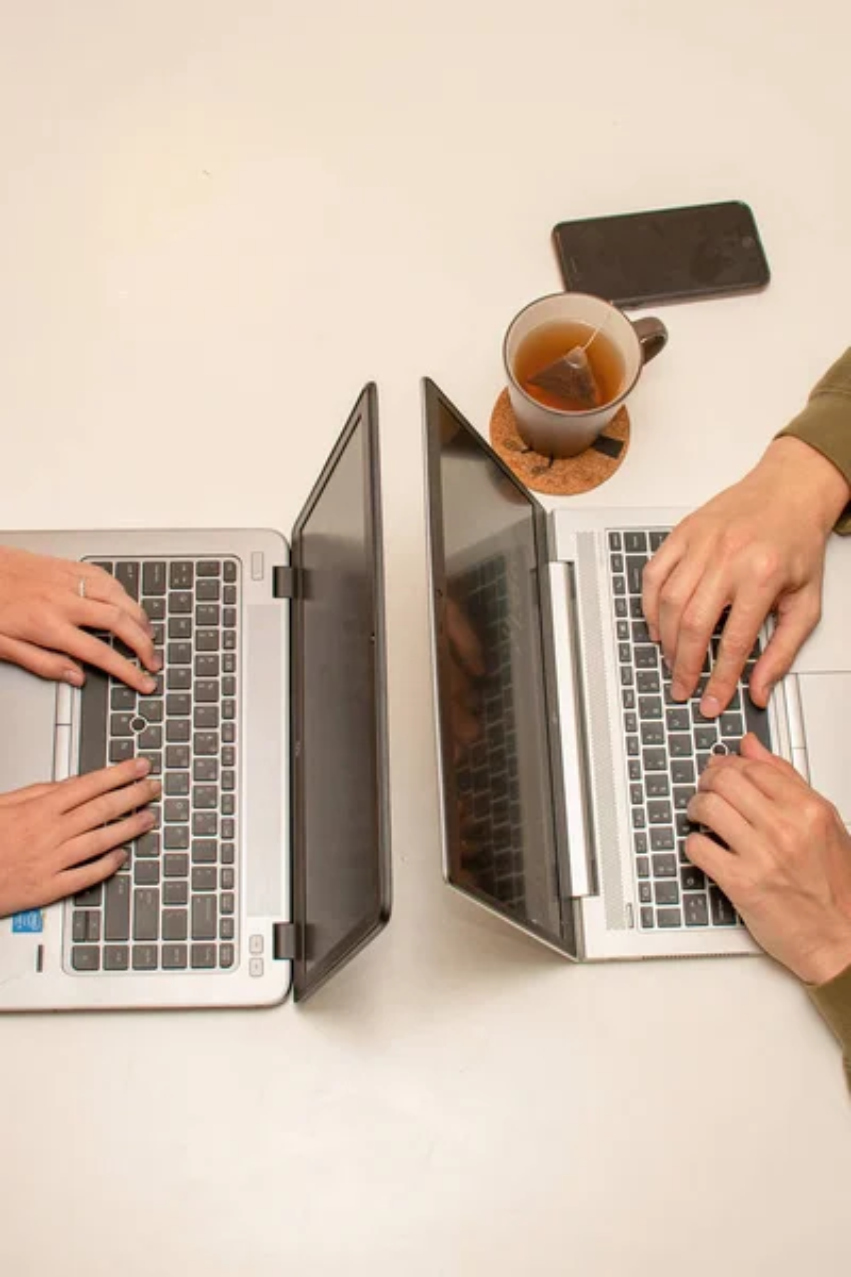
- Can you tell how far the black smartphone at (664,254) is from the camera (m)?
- About 1.237m
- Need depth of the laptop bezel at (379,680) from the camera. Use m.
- About 0.958m
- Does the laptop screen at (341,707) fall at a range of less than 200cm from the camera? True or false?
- True
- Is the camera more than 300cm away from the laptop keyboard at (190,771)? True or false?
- False
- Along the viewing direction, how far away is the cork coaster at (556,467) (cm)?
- About 120.0cm
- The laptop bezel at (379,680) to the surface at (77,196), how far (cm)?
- About 51.6cm
